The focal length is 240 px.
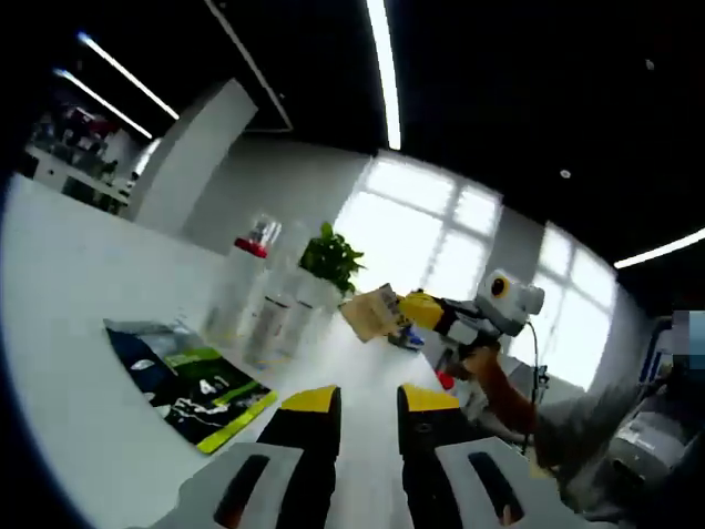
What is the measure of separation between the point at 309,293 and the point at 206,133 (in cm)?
278.3

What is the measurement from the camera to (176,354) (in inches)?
6.50

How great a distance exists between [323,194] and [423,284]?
1538mm

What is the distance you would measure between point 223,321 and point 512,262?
2.716m

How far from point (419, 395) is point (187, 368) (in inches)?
7.59

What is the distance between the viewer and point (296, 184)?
279.4 cm

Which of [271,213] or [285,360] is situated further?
[271,213]

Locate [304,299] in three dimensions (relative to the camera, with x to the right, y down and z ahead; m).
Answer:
(-0.068, 0.050, 0.325)

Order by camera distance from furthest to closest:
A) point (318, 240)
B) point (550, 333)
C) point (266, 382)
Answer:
point (550, 333)
point (318, 240)
point (266, 382)

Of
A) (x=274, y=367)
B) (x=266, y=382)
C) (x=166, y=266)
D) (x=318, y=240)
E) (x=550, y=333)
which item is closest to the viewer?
(x=266, y=382)

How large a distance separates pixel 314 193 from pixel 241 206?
106.2 cm

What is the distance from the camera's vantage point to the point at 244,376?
0.657 feet

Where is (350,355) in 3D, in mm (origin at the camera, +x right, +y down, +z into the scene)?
(-5, 187, 460)

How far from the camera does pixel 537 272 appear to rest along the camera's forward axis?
206.5 centimetres

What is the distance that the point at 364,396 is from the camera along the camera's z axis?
285 millimetres

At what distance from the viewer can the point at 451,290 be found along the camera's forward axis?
2.269 metres

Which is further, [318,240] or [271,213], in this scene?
[271,213]

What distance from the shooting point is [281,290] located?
250 millimetres

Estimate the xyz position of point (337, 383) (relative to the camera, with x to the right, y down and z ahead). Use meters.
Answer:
(-0.022, 0.163, 0.296)

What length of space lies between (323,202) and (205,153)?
157.9cm

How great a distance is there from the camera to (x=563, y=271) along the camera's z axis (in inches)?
77.48

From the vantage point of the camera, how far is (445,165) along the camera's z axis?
8.381 ft

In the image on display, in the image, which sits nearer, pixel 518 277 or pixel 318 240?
pixel 318 240
